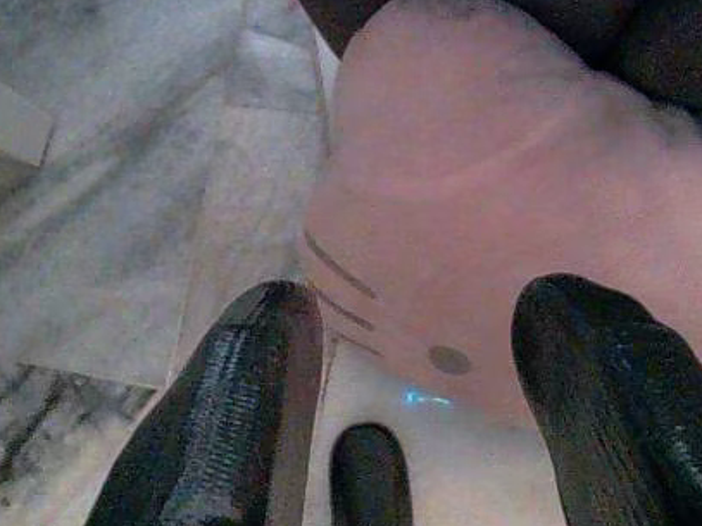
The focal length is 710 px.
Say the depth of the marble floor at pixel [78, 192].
69.8cm.
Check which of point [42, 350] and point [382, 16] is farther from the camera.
Point [42, 350].
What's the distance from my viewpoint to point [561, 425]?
8.6cm.
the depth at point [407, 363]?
55.2cm.
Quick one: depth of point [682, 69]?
35.4cm.
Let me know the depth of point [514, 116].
37.4cm.
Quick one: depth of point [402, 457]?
64.6cm.
